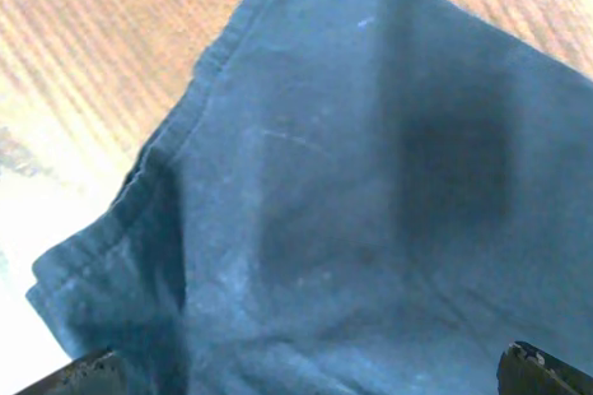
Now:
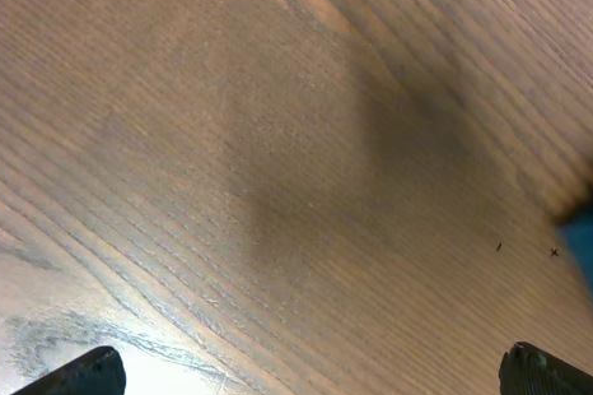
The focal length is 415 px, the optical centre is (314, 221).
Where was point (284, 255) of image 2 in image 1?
[357, 269]
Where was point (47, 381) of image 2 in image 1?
on the gripper
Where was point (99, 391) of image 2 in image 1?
on the gripper
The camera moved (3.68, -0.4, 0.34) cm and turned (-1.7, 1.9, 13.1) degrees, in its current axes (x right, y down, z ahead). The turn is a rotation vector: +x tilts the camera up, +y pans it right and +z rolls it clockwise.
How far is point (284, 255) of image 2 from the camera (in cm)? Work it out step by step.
Match in image 1: (357, 269)
Lens distortion: small
Without the rotation = (357, 269) rotated by (1.7, -1.9, -13.1) degrees = (351, 247)
Disparity in x = 351 - 284 = 67 px
Pixels from centre = 351 - 314 = 37 px
Depth = (focal length * move right - pixels from centre * move ahead) / disparity = (415 * 3.68 - 37 * 0.34) / 67 = (1527.2 - 12.58) / 67 = 1514.62 / 67 = 22.6 cm
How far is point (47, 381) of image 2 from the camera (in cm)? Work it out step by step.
Match in image 1: it moves with the camera, so can't triangulate
Estimated depth: about 7.2 cm
